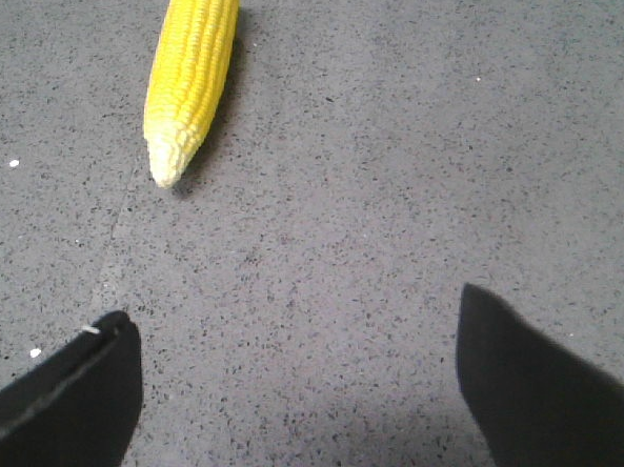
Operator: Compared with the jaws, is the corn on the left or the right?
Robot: Left
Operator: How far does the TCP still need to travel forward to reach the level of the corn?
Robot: 23.5 cm
